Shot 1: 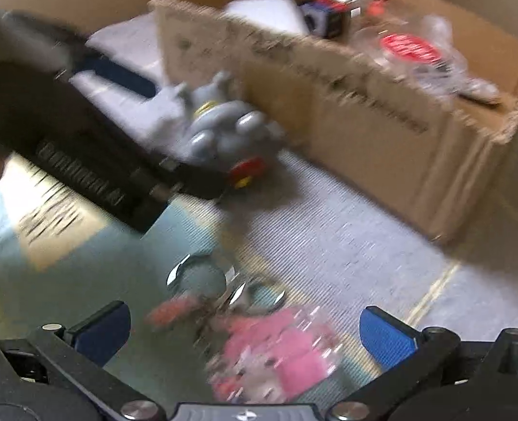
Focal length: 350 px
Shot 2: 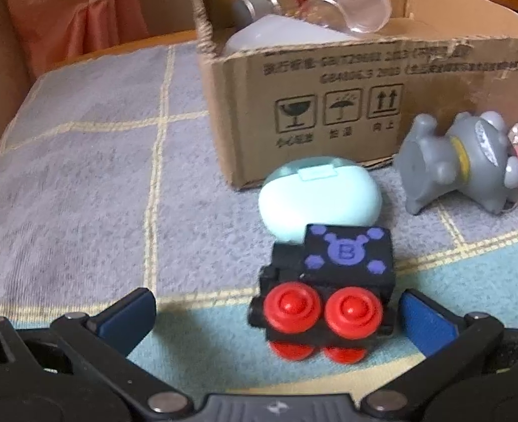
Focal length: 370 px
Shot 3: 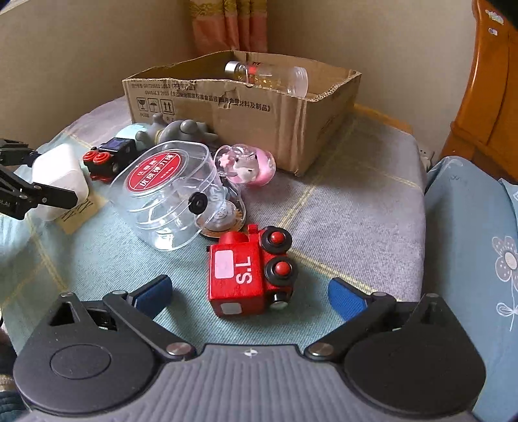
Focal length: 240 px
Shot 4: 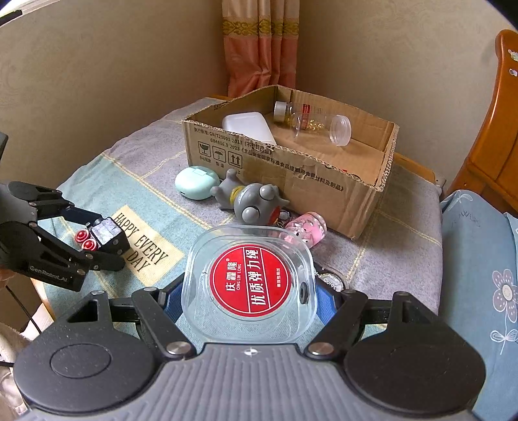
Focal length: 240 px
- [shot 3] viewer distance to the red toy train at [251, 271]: 125 mm
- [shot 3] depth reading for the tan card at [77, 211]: 195 mm
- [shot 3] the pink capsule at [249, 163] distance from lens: 190 mm
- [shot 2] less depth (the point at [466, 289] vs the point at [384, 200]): the point at [466, 289]
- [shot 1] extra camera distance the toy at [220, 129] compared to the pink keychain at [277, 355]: 37 mm
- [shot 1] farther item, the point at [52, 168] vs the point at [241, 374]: the point at [241, 374]
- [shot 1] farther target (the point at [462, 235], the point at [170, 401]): the point at [462, 235]
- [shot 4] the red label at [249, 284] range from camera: 114 mm
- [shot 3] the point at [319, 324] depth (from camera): 134 mm
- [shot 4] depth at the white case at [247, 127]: 303 mm
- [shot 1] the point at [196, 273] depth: 174 mm
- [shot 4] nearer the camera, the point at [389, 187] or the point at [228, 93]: the point at [389, 187]
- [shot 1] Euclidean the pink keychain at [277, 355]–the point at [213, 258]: 59 mm
